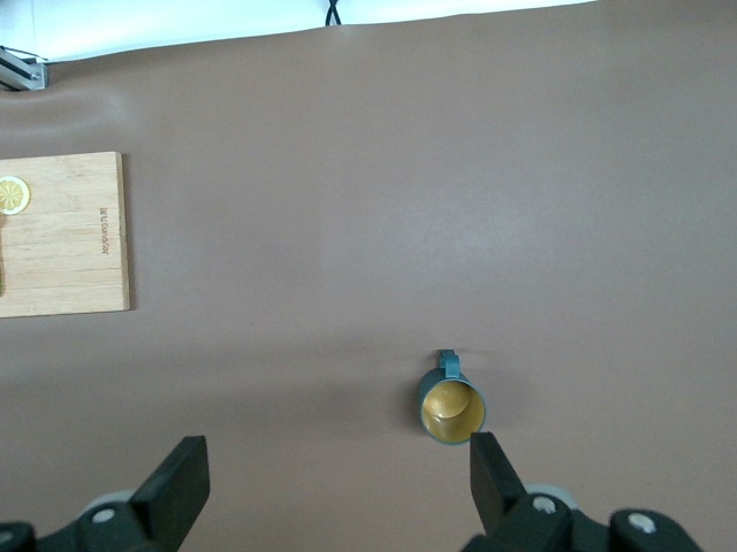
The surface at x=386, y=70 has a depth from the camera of 25.3 in.
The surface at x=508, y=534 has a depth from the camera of 3.7 in.
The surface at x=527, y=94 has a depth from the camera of 24.8 in.
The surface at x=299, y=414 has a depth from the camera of 25.8 in.
